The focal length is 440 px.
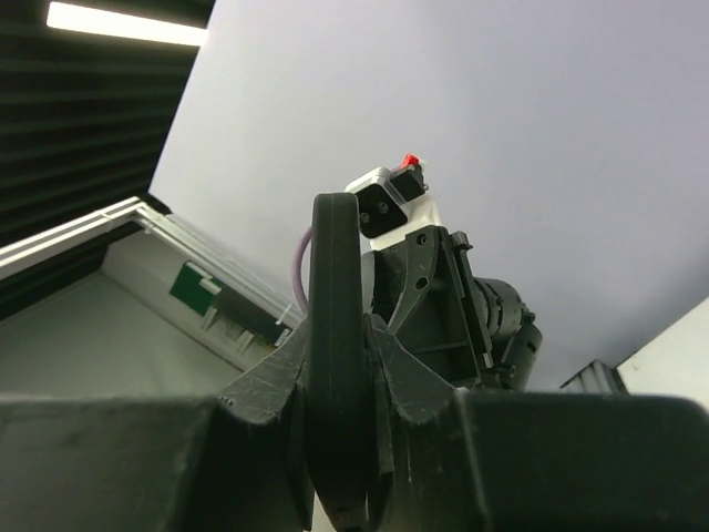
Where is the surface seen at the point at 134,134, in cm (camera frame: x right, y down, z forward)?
(-147.0, -87.7, 292.2)

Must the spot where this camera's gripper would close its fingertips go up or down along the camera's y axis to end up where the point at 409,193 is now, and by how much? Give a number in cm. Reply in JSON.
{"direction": "up", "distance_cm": 7.1}

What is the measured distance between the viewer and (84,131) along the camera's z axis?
257.4 cm

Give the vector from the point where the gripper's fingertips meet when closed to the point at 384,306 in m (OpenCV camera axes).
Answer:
(0.025, 0.010, 0.146)

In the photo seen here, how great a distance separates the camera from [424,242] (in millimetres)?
285

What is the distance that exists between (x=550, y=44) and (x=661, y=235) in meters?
0.347

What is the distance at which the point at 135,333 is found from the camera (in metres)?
2.920

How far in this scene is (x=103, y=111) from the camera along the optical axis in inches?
101.75

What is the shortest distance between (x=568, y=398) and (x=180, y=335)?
3.269 m

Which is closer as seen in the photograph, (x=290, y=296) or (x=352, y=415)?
(x=352, y=415)

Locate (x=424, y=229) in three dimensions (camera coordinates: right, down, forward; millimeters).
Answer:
(47, -22, 281)

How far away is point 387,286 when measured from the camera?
307 mm

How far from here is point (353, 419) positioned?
0.295 feet

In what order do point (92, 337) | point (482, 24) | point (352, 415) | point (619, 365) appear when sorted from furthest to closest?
point (92, 337) > point (619, 365) > point (482, 24) > point (352, 415)

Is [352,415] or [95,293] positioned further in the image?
[95,293]

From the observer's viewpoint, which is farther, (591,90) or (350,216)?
(591,90)

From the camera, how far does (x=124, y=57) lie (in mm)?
2468

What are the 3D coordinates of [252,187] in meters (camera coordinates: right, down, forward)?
(-0.189, -0.144, 0.821)

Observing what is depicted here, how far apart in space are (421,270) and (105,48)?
2734 millimetres

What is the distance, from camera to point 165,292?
2985 millimetres

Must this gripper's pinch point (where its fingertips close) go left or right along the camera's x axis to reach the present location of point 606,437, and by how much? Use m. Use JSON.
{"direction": "right", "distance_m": 0.022}

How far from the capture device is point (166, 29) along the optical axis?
2462 millimetres

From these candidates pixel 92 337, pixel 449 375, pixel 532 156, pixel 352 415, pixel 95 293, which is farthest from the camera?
pixel 95 293

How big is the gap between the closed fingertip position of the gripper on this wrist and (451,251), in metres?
0.151

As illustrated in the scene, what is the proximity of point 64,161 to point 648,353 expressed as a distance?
2.970 metres

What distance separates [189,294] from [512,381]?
2775mm

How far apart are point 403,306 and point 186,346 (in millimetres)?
3031
